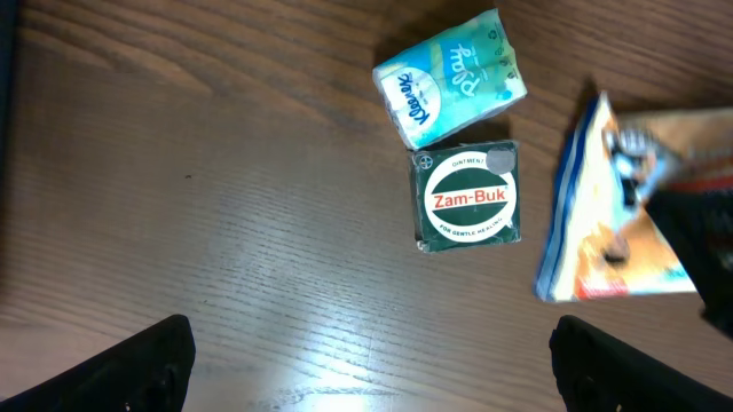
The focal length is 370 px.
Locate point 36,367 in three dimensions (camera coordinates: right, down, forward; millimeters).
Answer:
(-236, 114, 261)

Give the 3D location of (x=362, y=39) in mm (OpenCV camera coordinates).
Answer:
(-4, -102, 226)

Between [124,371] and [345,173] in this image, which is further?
[345,173]

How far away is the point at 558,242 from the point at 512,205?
2.34 inches

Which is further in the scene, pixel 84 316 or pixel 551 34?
pixel 84 316

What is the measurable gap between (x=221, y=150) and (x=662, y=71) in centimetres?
28.7

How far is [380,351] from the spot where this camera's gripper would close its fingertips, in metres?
0.188

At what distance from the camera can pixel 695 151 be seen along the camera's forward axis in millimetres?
247

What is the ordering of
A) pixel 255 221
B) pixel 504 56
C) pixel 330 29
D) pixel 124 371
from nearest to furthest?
pixel 124 371 → pixel 504 56 → pixel 330 29 → pixel 255 221

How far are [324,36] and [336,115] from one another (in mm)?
47

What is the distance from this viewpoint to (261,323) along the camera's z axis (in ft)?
0.855

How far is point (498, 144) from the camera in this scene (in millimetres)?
219

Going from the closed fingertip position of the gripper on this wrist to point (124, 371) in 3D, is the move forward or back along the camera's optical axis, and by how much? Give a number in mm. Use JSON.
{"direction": "back", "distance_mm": 23}

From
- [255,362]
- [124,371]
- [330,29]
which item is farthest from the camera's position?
[255,362]

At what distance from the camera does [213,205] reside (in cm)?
24.3

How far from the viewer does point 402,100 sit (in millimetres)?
206

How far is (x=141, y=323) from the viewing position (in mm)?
257

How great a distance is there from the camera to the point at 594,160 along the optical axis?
24.1cm

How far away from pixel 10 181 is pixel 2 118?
0.130 ft

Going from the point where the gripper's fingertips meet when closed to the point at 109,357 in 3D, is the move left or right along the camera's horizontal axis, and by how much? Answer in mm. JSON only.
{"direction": "left", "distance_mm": 50}

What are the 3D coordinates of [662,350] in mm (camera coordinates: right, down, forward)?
(221, 108, 277)

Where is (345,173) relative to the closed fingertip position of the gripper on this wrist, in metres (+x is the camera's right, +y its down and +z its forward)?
(-0.015, -0.056, 0.147)

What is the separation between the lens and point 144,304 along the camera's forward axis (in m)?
0.255

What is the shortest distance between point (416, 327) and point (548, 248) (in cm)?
10.8

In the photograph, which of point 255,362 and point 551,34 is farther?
point 255,362

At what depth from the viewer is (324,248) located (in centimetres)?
25.2

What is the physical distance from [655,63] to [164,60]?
30.8 cm
